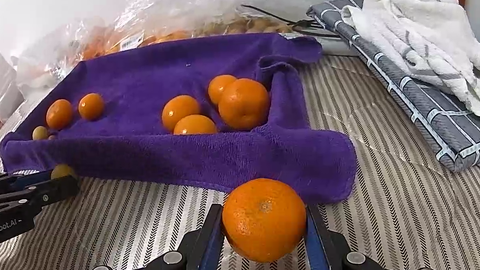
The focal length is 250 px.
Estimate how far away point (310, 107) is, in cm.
23.5
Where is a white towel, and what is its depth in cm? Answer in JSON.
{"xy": [424, 32], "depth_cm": 18.9}
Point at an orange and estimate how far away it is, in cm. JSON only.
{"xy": [262, 214], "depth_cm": 10.1}
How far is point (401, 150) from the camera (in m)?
0.184
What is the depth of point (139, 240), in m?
0.140
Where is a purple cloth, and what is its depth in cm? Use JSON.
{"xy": [127, 144], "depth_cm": 15.7}
